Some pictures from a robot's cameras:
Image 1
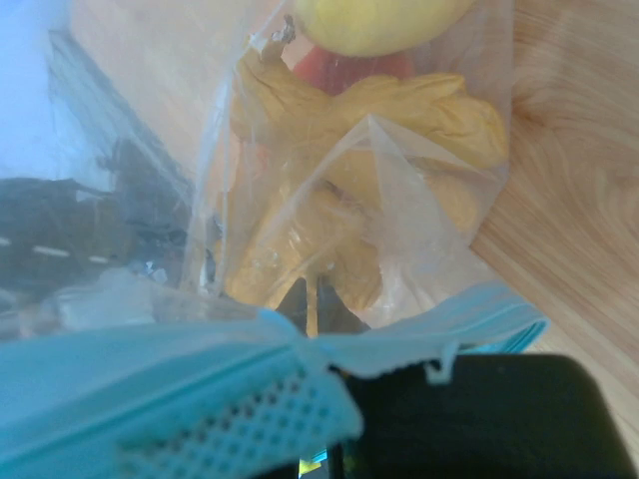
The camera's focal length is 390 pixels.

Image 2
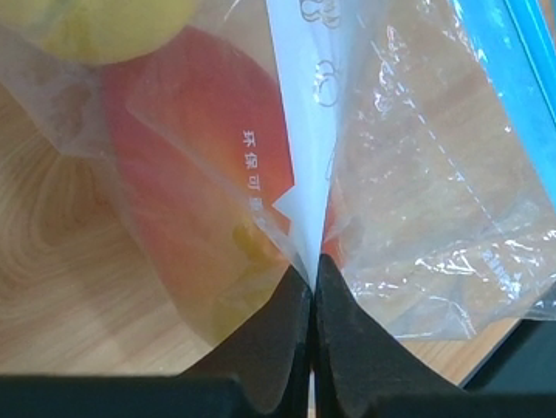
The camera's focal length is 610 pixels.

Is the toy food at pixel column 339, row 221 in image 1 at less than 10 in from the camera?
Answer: yes
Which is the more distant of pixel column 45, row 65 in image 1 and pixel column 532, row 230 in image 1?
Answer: pixel column 45, row 65 in image 1
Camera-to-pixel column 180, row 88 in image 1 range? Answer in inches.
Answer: 11.8 in
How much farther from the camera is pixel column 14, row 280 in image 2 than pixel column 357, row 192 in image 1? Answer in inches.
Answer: 1.8 in
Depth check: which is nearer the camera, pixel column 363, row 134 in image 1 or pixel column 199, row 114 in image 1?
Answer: pixel column 363, row 134 in image 1
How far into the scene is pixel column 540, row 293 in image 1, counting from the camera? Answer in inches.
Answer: 5.9 in
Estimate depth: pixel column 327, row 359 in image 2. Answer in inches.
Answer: 3.4 in
